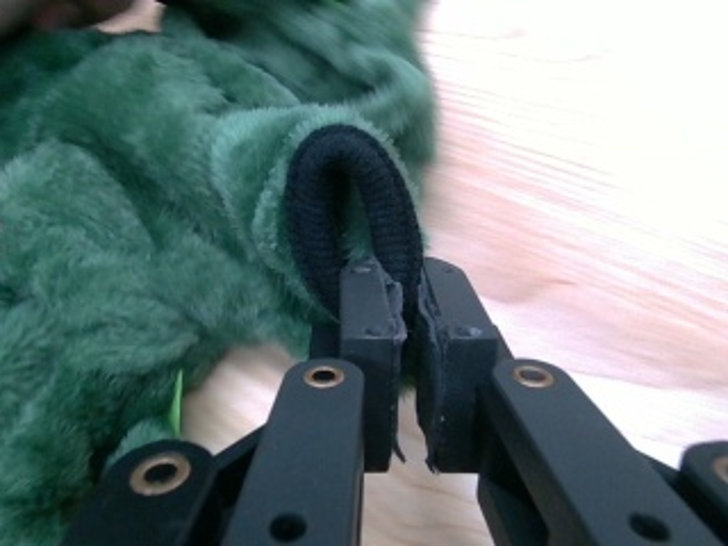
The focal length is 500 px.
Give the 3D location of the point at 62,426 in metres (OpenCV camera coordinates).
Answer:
(-0.063, 0.032, 0.101)

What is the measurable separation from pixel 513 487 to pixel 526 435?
1.4cm

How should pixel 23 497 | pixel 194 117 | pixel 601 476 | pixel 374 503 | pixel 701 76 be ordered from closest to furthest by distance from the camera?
pixel 601 476 < pixel 23 497 < pixel 374 503 < pixel 194 117 < pixel 701 76

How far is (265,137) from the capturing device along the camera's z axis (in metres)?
0.114

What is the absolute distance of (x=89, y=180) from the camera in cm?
14.0

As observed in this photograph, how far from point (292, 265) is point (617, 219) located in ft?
0.316

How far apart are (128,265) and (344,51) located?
98mm

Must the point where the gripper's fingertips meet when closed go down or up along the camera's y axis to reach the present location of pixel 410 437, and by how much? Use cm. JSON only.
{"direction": "down", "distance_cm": 2.8}

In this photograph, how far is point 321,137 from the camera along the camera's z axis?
100 mm

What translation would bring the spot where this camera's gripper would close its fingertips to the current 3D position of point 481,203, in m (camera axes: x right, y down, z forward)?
(0.029, -0.028, 0.041)

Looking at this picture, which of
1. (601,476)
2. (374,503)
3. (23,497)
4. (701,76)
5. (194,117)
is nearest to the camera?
(601,476)

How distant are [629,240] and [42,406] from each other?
0.152 meters

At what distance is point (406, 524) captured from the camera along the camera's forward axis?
11.3 centimetres

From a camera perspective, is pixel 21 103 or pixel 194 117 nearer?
pixel 194 117

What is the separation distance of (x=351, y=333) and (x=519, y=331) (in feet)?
0.227

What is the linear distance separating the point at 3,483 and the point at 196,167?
79 mm

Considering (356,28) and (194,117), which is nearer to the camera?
(194,117)

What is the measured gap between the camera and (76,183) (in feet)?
0.449

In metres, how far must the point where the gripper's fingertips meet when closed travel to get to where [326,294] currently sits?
0.019

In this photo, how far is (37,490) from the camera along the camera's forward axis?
95 mm

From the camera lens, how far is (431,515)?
113 millimetres

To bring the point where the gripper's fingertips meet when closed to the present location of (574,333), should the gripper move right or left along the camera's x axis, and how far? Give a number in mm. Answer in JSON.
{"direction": "right", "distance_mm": 47}

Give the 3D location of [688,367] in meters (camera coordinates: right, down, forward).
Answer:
(0.079, 0.023, 0.120)

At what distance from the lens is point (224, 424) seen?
0.120 m

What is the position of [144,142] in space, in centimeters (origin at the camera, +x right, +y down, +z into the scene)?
(-6.2, -3.7, 13.8)

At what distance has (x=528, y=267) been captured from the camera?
14.0cm

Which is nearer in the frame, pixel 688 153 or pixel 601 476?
pixel 601 476
